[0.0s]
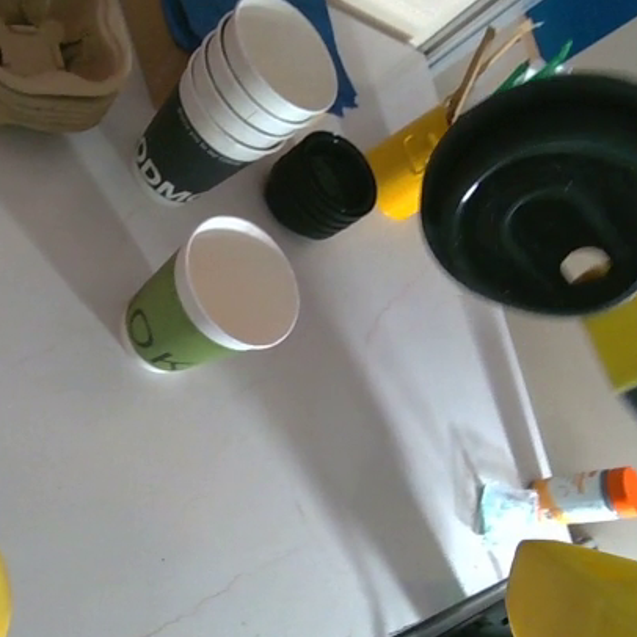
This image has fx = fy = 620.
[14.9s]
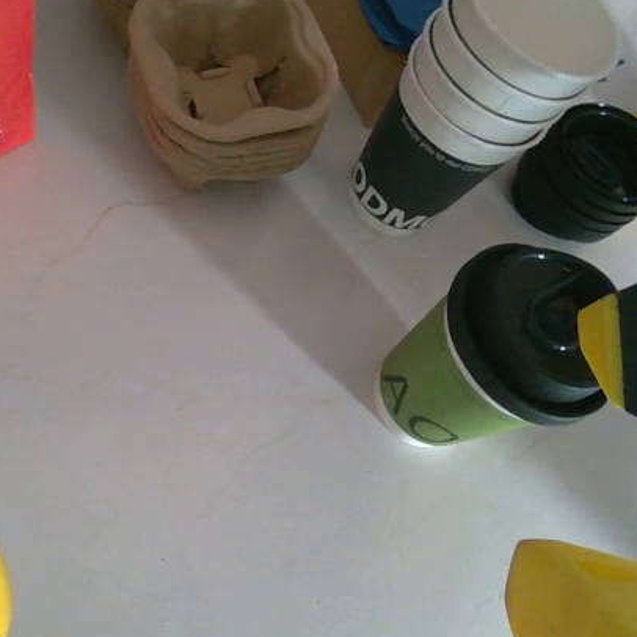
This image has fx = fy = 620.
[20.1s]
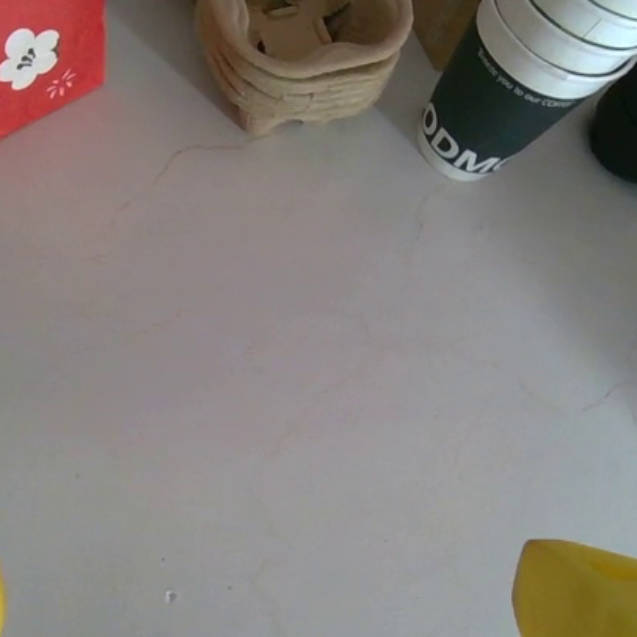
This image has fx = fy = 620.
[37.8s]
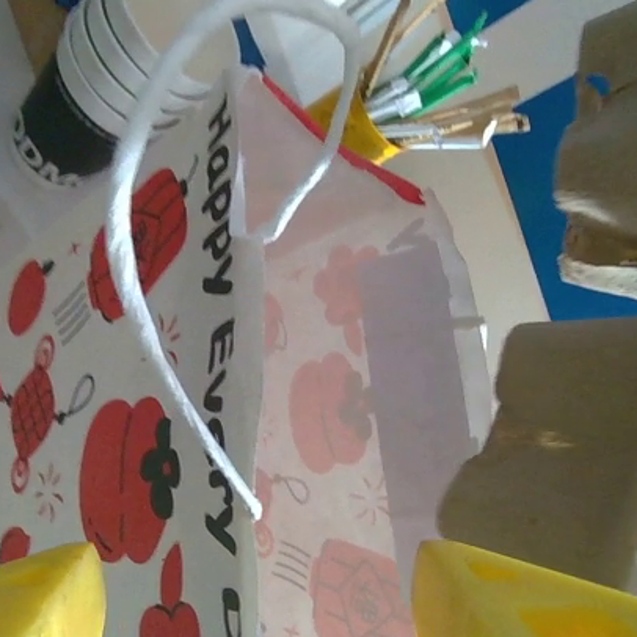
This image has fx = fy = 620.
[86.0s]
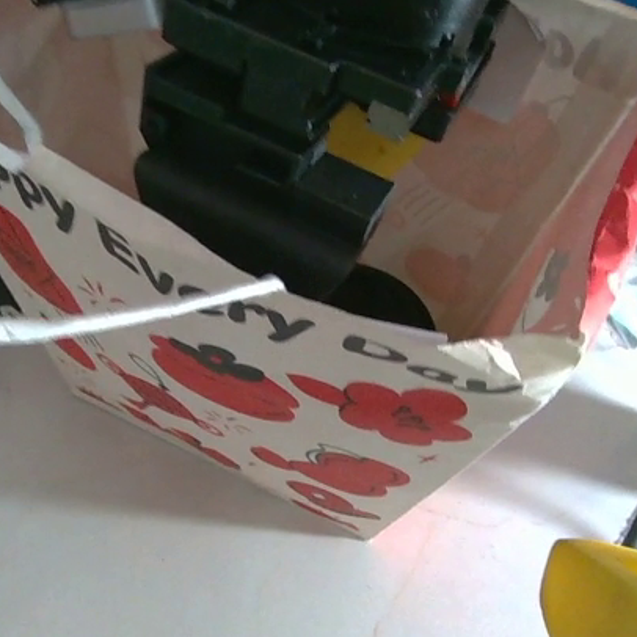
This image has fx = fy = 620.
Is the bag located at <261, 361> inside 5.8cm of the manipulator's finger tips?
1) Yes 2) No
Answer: 2
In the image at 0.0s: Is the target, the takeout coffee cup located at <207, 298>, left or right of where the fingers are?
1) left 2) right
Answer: 1
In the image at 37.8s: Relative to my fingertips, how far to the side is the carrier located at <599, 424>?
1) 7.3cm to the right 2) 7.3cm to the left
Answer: 1
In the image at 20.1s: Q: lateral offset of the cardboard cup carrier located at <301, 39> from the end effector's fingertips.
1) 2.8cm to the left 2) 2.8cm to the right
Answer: 2
